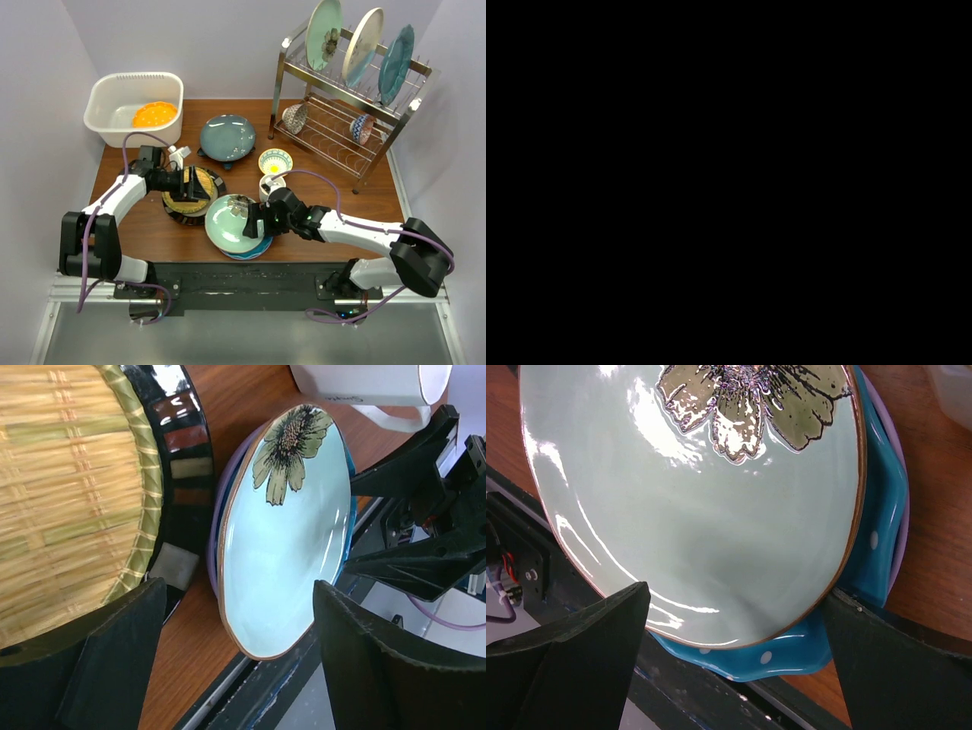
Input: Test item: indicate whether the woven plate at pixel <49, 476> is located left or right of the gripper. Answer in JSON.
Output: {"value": "left"}
